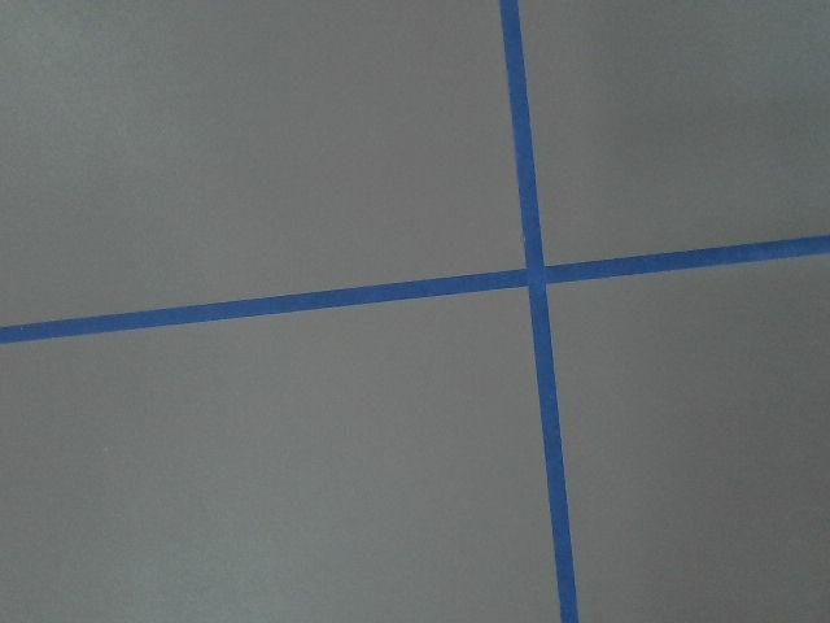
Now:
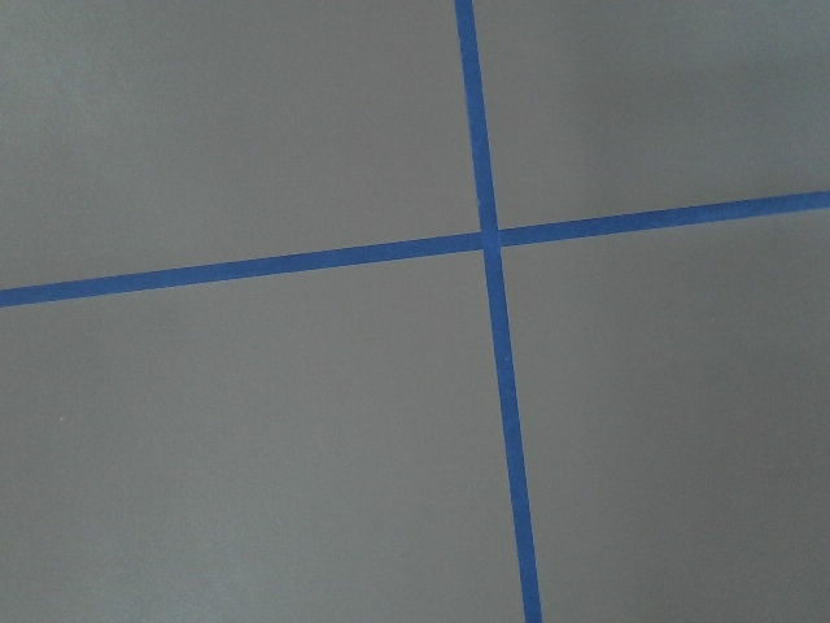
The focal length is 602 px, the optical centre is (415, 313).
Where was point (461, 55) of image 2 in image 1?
[507, 89]
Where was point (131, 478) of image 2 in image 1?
[173, 510]
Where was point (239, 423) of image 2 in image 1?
[280, 457]
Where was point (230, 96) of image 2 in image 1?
[274, 130]
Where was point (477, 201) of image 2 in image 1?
[523, 237]
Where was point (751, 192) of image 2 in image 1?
[804, 230]
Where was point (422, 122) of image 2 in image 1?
[467, 157]
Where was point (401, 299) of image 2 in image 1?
[444, 335]
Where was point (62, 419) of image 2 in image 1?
[105, 451]
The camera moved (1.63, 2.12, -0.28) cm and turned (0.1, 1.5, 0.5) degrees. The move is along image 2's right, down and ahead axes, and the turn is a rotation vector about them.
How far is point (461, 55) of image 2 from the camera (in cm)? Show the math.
Same point in image 1: (507, 89)
Lens distortion: small
Without the rotation = (507, 89) rotated by (-0.1, -1.5, -0.5) degrees = (489, 90)
Disparity in y = 90 - 55 = 35 px
Pixels from centre = 90 - 313 = -223 px
Depth = (focal length * move down - pixels from centre * move ahead) / disparity = (602 * 2.12 - (-223) * (-0.28)) / 35 = (1276.24 - 62.44) / 35 = 1213.8 / 35 = 34.7 cm
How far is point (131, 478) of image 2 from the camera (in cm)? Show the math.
Same point in image 1: (173, 510)
Lens distortion: small
Without the rotation = (173, 510) rotated by (-0.1, -1.5, -0.5) degrees = (156, 516)
Disparity in y = 516 - 478 = 38 px
Pixels from centre = 516 - 313 = 203 px
Depth = (focal length * move down - pixels from centre * move ahead) / disparity = (602 * 2.12 - 203 * (-0.28)) / 38 = (1276.24 - (-56.84)) / 38 = 1333.08 / 38 = 35.1 cm
